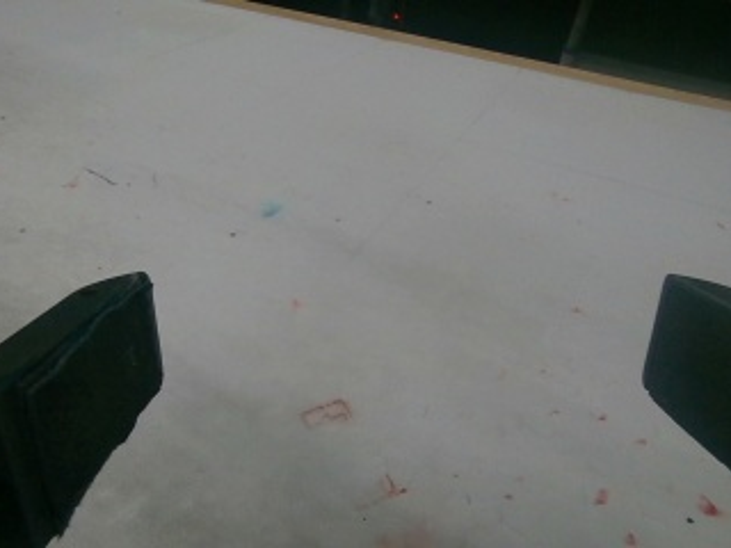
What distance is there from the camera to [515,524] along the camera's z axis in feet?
0.398

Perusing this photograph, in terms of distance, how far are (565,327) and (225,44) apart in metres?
0.350

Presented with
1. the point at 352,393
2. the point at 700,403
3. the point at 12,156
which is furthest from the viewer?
the point at 12,156

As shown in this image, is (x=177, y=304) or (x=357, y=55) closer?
(x=177, y=304)

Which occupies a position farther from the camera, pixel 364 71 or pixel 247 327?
pixel 364 71

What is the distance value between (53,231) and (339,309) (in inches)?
4.83

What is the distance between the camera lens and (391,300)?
0.180 metres

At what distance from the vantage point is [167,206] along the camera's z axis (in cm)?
21.6

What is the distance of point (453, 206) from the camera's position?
0.231 m

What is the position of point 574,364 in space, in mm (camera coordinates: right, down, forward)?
(68, 29, 162)

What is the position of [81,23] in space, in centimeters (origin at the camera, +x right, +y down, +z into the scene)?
(-24.0, -21.2, 41.3)

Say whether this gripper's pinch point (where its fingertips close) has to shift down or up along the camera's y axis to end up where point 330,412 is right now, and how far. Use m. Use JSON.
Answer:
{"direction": "down", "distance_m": 0.033}

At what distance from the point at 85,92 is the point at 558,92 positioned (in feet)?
1.046

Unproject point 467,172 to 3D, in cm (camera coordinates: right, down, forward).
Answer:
(5.2, -5.3, 25.7)

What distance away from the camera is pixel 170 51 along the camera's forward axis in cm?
37.3

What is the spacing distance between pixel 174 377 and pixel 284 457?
4.3 centimetres

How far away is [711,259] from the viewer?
21.3 cm

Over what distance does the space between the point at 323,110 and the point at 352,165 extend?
7.0 cm

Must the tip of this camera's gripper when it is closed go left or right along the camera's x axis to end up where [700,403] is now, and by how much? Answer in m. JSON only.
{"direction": "right", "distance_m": 0.044}

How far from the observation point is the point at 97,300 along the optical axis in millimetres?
72

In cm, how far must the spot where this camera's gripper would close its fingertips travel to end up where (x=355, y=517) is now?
5.4

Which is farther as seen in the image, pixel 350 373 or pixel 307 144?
pixel 307 144

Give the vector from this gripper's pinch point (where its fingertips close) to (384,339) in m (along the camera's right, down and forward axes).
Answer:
(-0.001, 0.015, 0.053)

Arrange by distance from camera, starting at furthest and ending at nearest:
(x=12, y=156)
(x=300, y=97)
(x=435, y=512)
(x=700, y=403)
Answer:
(x=300, y=97) > (x=12, y=156) > (x=435, y=512) > (x=700, y=403)

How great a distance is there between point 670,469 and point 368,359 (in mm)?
89

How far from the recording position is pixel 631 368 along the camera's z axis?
0.162m

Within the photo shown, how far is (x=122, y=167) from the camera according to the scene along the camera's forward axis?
0.785 feet
